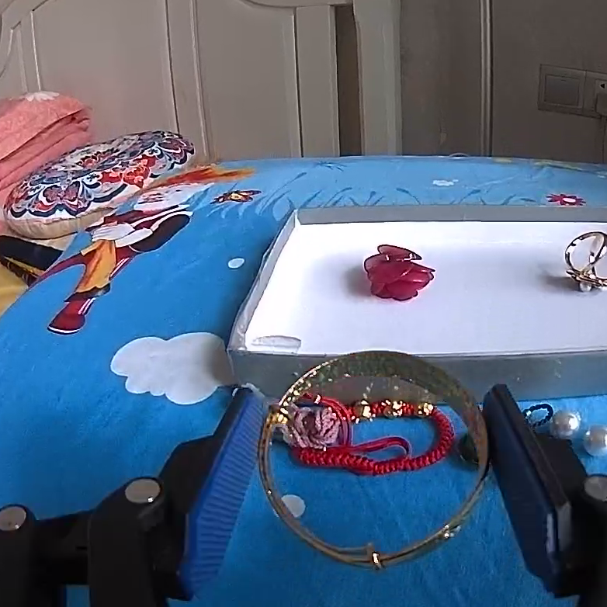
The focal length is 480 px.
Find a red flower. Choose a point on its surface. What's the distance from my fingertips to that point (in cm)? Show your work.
Where the fingertips would meet: at (372, 404), depth ≈ 13.1 cm
Red flower: at (394, 275), depth ≈ 28.3 cm
Ahead = object depth - fingertip depth = 28.3 - 13.1 = 15.2 cm
Right of the fingertips ≈ 1.3 cm
Down from the fingertips ≈ -3.7 cm
Total distance = sqrt(ahead^2 + right^2 + down^2) = sqrt(15.2^2 + 1.3^2 + (-3.7)^2) = 15.7 cm
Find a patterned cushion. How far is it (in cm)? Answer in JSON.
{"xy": [74, 190], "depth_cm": 64.1}
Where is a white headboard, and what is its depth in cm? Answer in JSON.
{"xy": [157, 19], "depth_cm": 90.4}
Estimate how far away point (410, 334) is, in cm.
26.7
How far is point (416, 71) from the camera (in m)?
0.866
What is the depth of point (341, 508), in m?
0.172
